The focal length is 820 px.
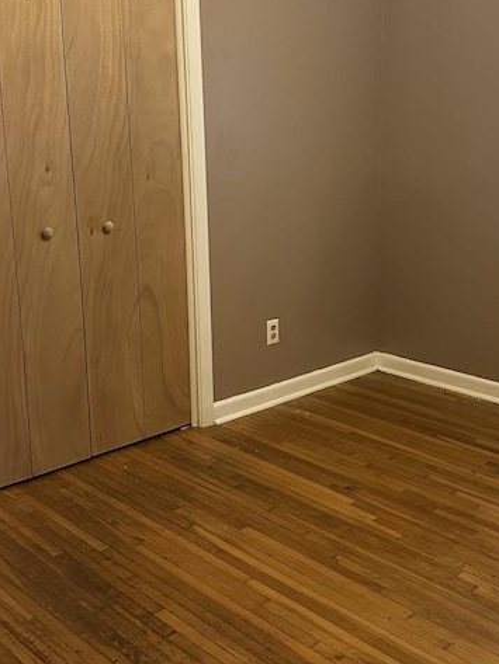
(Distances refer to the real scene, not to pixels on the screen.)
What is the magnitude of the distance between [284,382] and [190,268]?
31.4 inches

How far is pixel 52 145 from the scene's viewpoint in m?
2.97

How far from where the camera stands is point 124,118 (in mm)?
3148

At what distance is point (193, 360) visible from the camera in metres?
3.55

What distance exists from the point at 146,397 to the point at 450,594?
156cm

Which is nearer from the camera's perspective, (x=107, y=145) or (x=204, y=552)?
(x=204, y=552)

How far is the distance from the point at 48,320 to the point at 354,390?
1599mm

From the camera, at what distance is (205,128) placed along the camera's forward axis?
3.36 metres

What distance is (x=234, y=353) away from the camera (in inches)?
145

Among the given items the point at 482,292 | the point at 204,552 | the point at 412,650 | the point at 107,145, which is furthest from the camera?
the point at 482,292

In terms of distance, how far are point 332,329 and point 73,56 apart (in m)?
1.81

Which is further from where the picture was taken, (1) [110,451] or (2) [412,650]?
(1) [110,451]

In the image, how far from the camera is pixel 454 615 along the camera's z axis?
225 cm

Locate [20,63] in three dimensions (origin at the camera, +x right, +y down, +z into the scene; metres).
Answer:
(-0.78, -0.92, 2.84)

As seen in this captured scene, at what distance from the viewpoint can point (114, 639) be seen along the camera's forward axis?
2221mm

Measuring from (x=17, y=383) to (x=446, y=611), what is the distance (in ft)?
5.51

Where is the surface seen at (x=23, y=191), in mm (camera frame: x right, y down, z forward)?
(-786, -493, 2929)

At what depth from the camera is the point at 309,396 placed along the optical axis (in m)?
3.97

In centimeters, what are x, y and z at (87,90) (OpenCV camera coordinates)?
(-59, -88, 302)

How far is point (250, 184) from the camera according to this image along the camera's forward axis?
3.57 meters

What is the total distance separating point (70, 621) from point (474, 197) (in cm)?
249

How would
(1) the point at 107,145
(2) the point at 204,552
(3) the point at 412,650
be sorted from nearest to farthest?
(3) the point at 412,650
(2) the point at 204,552
(1) the point at 107,145
